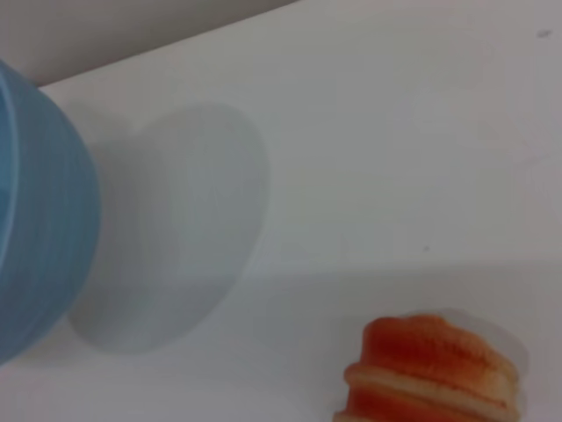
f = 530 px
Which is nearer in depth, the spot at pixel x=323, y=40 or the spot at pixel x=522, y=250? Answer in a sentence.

Comparing the spot at pixel x=323, y=40 with the spot at pixel x=522, y=250, the nearer to the camera is the spot at pixel x=522, y=250.

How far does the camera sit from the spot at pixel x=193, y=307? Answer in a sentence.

In this image, the depth of the spot at pixel x=193, y=307 is roughly 31 cm.

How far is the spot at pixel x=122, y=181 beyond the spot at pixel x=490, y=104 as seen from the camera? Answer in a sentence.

The depth of the spot at pixel x=122, y=181 exceeds that of the spot at pixel x=490, y=104 by 11 cm.

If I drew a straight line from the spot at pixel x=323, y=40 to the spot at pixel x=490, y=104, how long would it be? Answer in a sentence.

Measured point to point, the spot at pixel x=323, y=40 and the spot at pixel x=490, y=104 are 12 cm apart.

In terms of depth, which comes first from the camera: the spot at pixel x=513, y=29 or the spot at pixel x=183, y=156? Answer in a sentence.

The nearer to the camera, of the spot at pixel x=513, y=29 and the spot at pixel x=183, y=156, is the spot at pixel x=513, y=29.

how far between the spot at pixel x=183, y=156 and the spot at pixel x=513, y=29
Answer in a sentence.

The straight-line distance between the spot at pixel x=183, y=156 and the spot at pixel x=513, y=29 is 21 cm.

